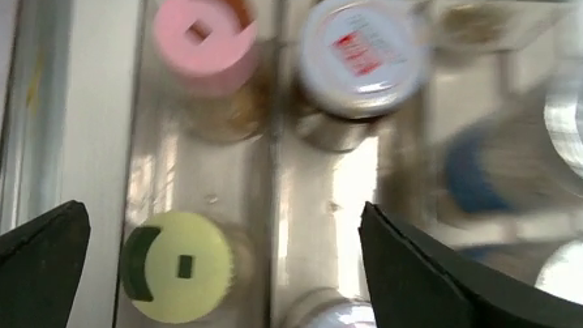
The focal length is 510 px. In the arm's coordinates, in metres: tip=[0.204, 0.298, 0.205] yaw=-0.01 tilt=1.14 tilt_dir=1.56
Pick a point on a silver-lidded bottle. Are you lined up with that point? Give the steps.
Silver-lidded bottle: pixel (577, 143)
Going straight down, the gripper lands at: (230, 237)
Offset right in the image ≈ 0.120 m
Offset up in the image ≈ 0.028 m
Image right, in the arm's axes = (cos(yaw), sin(yaw)) = (cos(-0.01), sin(-0.01)) = (1.000, -0.010)
Image up, in the arm's axes = (-sin(yaw), cos(yaw)) = (0.010, 1.000)
Move = offset right · image right + offset up · image up = 0.120 · (1.000, -0.010) + 0.028 · (0.010, 1.000) = (0.120, 0.027) m
Target = tip + move = (0.204, 0.298) + (0.120, 0.027) = (0.324, 0.325) m
Distance to move = √(0.120² + 0.027²) = 0.123 m
Lined up (within 0.02 m)? 0.123 ≥ 0.02, so no
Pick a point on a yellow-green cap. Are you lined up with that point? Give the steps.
Yellow-green cap: pixel (176, 258)
Going straight down, the gripper lands at: (230, 237)
Offset right in the image ≈ -0.023 m
Offset up in the image ≈ -0.008 m
Image right, in the arm's axes = (cos(yaw), sin(yaw)) = (cos(-0.01), sin(-0.01)) = (1.000, -0.010)
Image up, in the arm's axes = (-sin(yaw), cos(yaw)) = (0.010, 1.000)
Move = offset right · image right + offset up · image up = -0.023 · (1.000, -0.010) + (-0.008) · (0.010, 1.000) = (-0.023, -0.008) m
Target = tip + move = (0.204, 0.298) + (-0.023, -0.008) = (0.181, 0.290) m
Distance to move = √((-0.023)² + (-0.008)²) = 0.024 m
Lined up (within 0.02 m)? 0.024 ≥ 0.02, so no
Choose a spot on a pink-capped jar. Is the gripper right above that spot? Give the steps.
Pink-capped jar: pixel (206, 26)
Going straight down, the gripper lands at: (230, 237)
Offset right in the image ≈ -0.013 m
Offset up in the image ≈ 0.095 m
Image right, in the arm's axes = (cos(yaw), sin(yaw)) = (cos(-0.01), sin(-0.01)) = (1.000, -0.010)
Image up, in the arm's axes = (-sin(yaw), cos(yaw)) = (0.010, 1.000)
Move = offset right · image right + offset up · image up = -0.013 · (1.000, -0.010) + 0.095 · (0.010, 1.000) = (-0.012, 0.095) m
Target = tip + move = (0.204, 0.298) + (-0.012, 0.095) = (0.192, 0.393) m
Distance to move = √((-0.012)² + 0.095²) = 0.096 m
Lined up (within 0.02 m)? 0.096 ≥ 0.02, so no
